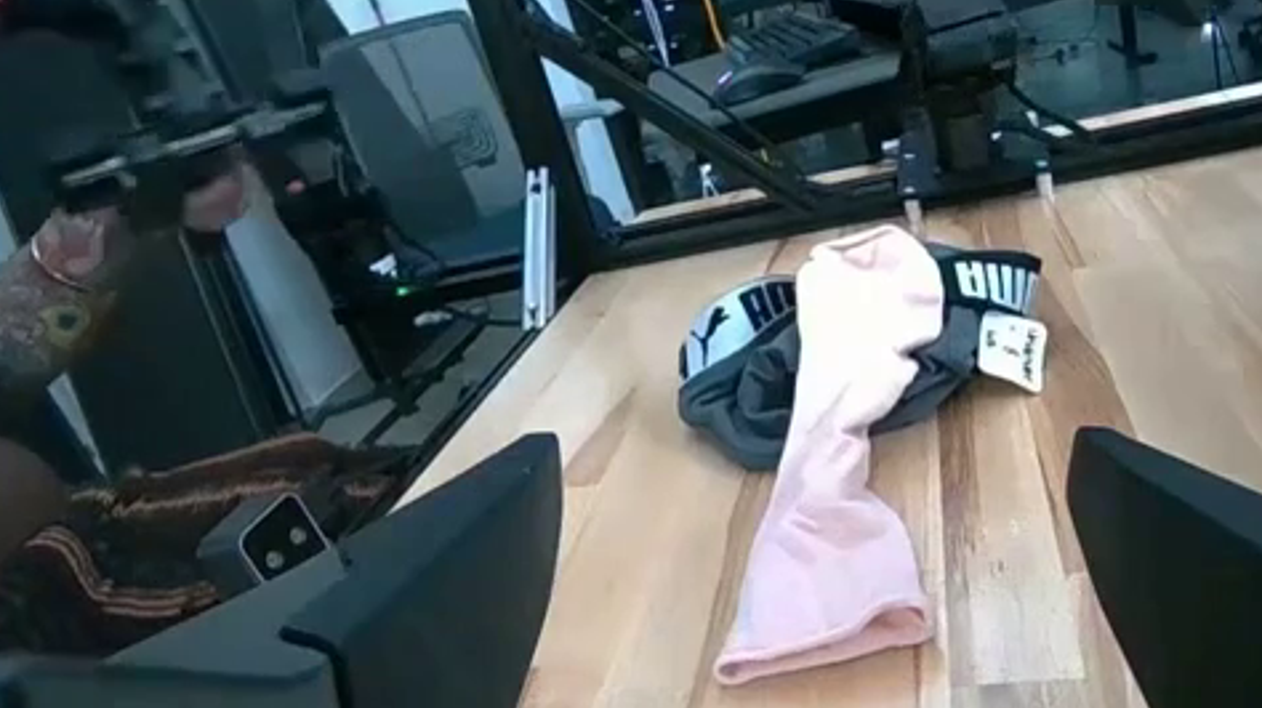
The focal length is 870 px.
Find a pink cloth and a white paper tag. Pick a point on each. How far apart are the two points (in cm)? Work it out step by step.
Pink cloth: at (829, 602), depth ≈ 32.9 cm
White paper tag: at (1013, 336), depth ≈ 45.8 cm
Gap in the image plane ≈ 14.7 cm
Depth gap = 45.8 - 32.9 = 12.9 cm
Straight-line distance = √(gap in the image plane² + depth gap²) = √(14.7² + 12.9²) = 19.6 cm
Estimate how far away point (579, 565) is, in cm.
40.8
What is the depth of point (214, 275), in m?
2.035
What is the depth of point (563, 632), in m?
0.369
